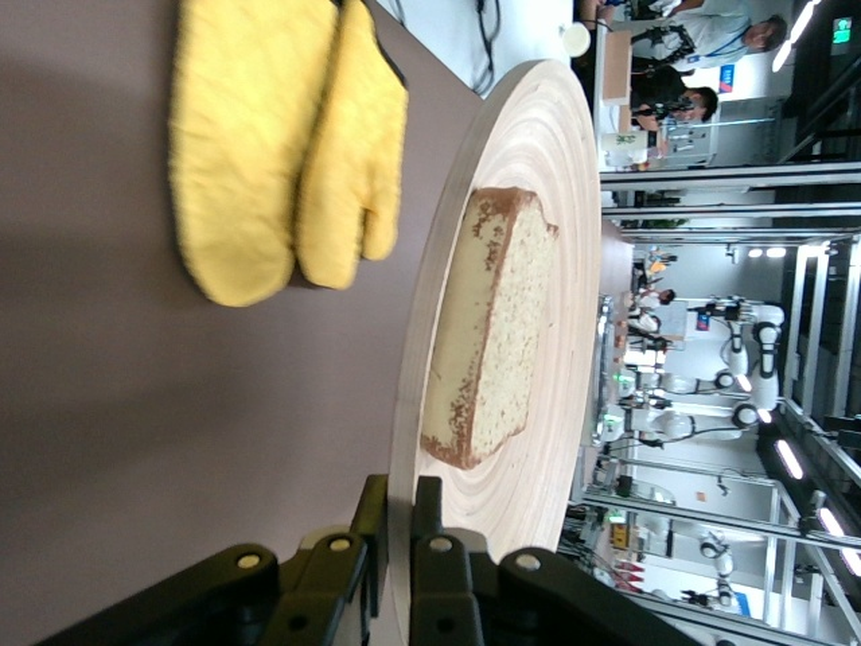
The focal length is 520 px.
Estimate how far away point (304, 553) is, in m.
0.120
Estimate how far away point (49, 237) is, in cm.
23.6
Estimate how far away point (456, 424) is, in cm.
17.9
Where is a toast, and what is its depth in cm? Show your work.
Location: (498, 338)
Edge pixels: (462, 469), (517, 189)
Size in pixels = √((517 - 462)² + (469 - 189)²) = 285 px
Actual size ≈ 9.8 cm
Depth = focal length × actual size / size in pixels = 520 × 9.8 / 285 = 17.9 cm
